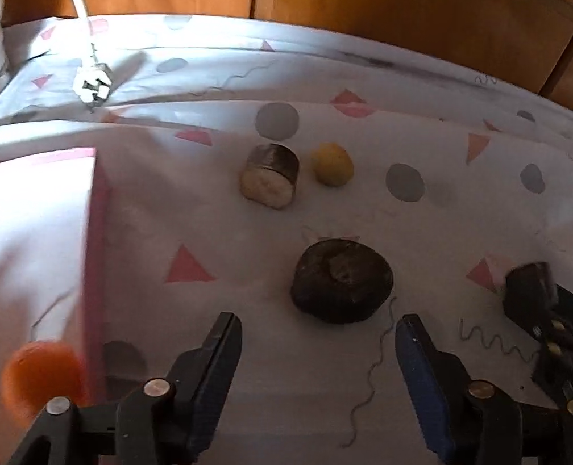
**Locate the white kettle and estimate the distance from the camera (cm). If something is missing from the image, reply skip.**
skip

**Report the depth value at point (501,16). Tell me briefly.**
I'd say 28.3 cm.

**Give the pixel coordinates of a dark round fruit. If something is missing from the image, reply skip.**
(341,281)

**If I'm looking through this camera, how far away is point (154,451)? Tell me briefly.**
It's roughly 5.6 cm from the lens.

**Tell me how far into the scene the pink-rimmed white tray sits, measured from the camera. Tell me briefly. If something is missing from the image, reply skip.**
The pink-rimmed white tray sits about 15.4 cm away.

